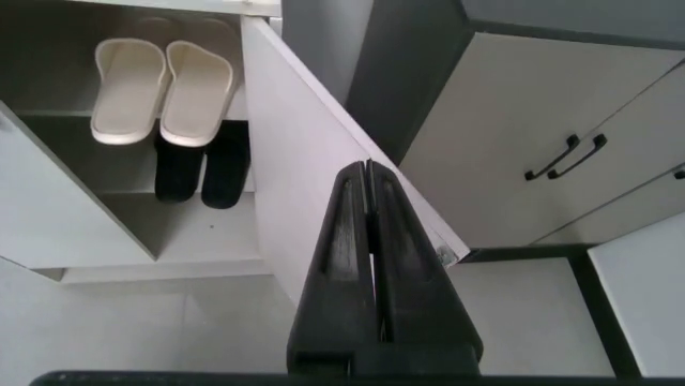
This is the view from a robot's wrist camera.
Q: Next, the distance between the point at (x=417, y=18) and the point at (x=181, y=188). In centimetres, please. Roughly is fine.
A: 51
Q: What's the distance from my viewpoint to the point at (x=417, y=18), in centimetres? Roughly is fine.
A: 47
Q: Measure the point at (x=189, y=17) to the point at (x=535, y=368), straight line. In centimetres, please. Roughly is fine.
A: 122
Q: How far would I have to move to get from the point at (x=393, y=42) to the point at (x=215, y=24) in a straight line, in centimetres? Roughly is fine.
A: 27
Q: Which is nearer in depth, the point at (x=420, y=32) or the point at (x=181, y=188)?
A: point at (x=420, y=32)
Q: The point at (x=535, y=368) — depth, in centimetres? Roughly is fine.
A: 102
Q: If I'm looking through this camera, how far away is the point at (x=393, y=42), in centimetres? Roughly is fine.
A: 55
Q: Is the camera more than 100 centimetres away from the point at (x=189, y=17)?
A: No.
